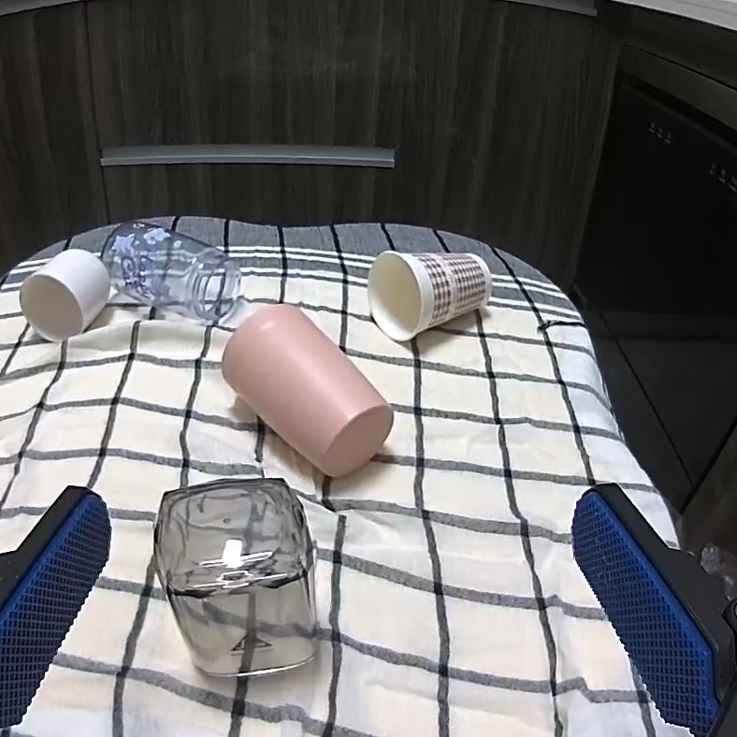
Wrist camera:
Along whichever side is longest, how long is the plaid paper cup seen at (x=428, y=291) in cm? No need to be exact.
11cm
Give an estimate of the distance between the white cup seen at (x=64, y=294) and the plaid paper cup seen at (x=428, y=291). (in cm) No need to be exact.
30cm
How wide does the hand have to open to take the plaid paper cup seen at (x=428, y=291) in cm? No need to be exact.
6cm
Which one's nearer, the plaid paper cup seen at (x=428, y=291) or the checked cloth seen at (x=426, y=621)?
the checked cloth
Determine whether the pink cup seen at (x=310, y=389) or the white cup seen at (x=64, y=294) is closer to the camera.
the pink cup
